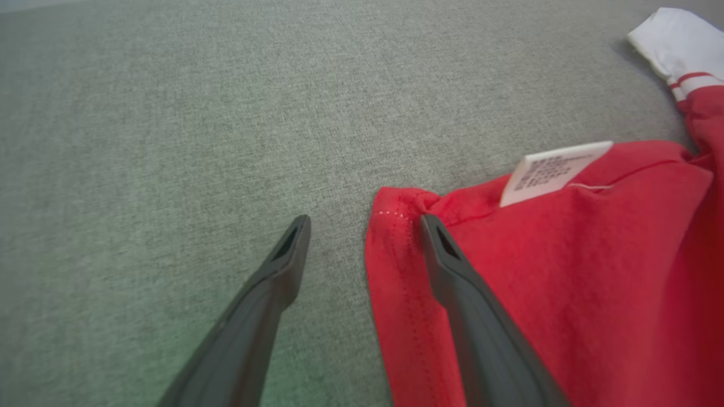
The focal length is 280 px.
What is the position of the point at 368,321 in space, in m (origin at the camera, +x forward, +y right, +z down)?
(0.104, 0.004, 0.038)

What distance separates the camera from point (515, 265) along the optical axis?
0.379 ft

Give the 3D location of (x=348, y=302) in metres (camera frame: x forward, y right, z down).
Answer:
(0.106, -0.004, 0.032)

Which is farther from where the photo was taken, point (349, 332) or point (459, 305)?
point (349, 332)

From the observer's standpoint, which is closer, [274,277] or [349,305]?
[274,277]

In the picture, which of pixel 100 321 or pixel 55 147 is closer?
pixel 100 321

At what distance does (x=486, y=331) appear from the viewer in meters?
0.07

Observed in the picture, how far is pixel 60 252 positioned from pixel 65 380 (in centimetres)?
4.8

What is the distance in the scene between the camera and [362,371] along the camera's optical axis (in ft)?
0.32

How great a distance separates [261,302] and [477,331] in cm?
5.4

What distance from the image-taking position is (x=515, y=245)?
0.12 metres

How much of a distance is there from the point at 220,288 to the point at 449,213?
98 millimetres

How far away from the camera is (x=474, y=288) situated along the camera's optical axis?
74 millimetres

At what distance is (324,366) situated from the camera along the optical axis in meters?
0.10

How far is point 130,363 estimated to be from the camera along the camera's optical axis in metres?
0.09

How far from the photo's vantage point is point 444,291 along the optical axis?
0.268 feet

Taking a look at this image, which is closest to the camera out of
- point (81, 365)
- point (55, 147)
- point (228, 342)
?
point (228, 342)

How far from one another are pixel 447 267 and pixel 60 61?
20.2 centimetres

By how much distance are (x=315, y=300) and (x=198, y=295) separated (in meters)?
0.04

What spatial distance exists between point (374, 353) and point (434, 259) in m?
0.04

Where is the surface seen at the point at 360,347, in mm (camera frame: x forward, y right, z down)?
(100, 0, 46)

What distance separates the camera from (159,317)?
9.8 centimetres

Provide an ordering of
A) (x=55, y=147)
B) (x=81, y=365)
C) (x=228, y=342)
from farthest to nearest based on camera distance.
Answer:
(x=55, y=147) > (x=81, y=365) > (x=228, y=342)
